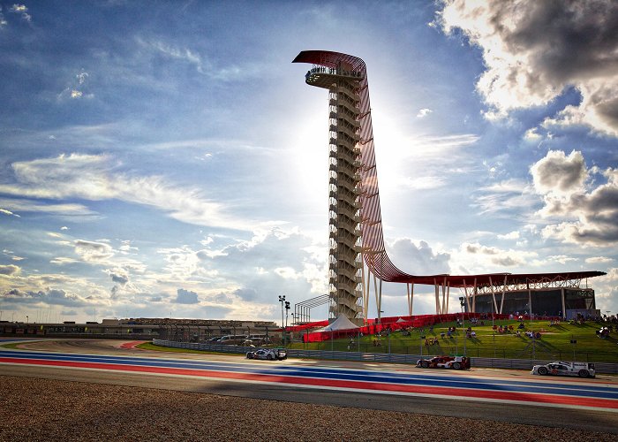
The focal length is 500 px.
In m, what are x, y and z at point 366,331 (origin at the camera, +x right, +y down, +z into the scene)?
(7.58, 14.53, 65.25)

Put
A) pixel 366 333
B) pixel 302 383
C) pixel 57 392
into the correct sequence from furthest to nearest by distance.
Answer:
pixel 366 333, pixel 302 383, pixel 57 392

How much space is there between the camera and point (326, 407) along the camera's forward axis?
20828 millimetres

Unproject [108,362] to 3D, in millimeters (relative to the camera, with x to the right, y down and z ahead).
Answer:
(-15689, 11069, 38875)

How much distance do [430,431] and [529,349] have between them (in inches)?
1242

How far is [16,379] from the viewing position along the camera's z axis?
2822cm

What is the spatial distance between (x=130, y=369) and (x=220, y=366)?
6.41 metres

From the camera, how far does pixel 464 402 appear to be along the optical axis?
22.0 m

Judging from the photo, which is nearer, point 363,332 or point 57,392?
point 57,392

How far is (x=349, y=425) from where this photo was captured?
17.4 meters

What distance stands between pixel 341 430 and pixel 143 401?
958 cm

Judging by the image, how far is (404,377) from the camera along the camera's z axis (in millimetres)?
30828

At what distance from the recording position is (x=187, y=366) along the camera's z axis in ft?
118

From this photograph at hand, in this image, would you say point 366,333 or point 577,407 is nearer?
point 577,407

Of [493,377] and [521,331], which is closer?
[493,377]

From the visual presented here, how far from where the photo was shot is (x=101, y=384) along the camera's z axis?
87.6 feet

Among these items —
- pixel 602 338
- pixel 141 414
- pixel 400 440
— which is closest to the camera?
pixel 400 440

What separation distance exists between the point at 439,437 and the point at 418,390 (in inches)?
399

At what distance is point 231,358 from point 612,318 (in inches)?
1930

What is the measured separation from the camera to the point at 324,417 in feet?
61.2

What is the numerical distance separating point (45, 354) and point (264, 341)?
1110 inches

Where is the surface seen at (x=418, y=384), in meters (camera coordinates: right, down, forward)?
(6.19, 9.18, 28.05)

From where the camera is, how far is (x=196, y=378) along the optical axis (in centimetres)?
2928
